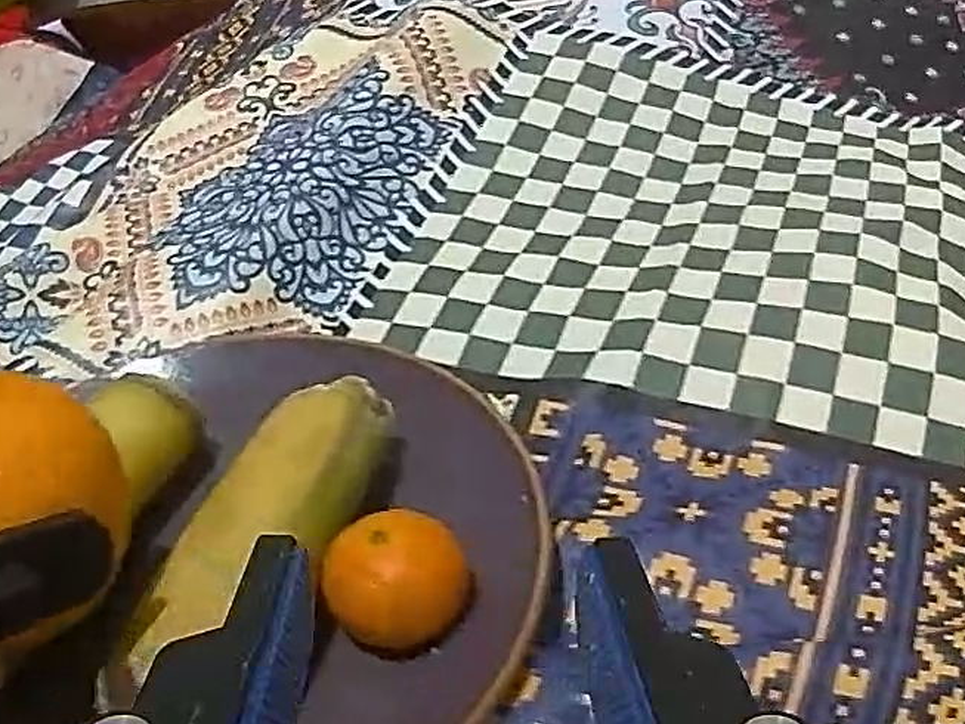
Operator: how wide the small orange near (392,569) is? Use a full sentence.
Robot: Side to side, the width of the small orange near (392,569) is about 0.033 metres.
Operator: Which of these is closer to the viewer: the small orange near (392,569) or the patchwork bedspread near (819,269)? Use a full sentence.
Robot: Checking the small orange near (392,569) against the patchwork bedspread near (819,269), the one with less depth is the small orange.
